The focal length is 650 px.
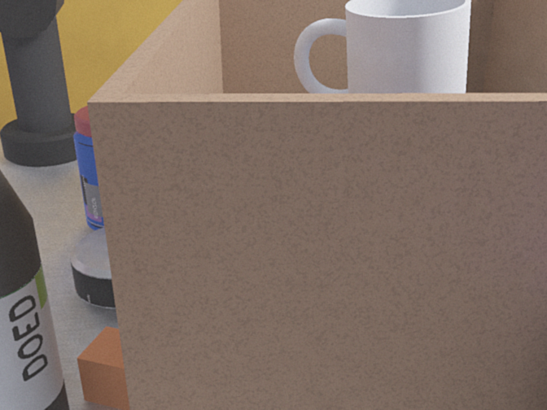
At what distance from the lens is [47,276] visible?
0.537 m

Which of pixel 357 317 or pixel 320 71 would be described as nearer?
pixel 357 317

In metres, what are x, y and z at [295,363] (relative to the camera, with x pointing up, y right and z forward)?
(-0.066, 0.009, 0.272)

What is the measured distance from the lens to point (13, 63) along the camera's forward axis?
2.359ft

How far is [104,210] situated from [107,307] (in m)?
0.264

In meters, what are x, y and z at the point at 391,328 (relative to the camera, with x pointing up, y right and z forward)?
(-0.050, 0.048, 0.263)

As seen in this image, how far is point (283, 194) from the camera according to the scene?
238 mm

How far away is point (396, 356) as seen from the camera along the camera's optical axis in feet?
0.883

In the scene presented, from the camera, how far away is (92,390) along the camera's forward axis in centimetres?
39.9

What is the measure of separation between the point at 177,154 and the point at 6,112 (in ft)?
3.106

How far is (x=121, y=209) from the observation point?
0.241 meters

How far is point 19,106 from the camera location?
0.744 metres

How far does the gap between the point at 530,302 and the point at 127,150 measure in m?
0.167

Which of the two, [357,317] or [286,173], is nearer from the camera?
[286,173]

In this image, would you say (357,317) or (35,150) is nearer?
(357,317)

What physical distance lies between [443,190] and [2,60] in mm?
970

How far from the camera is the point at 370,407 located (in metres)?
0.281

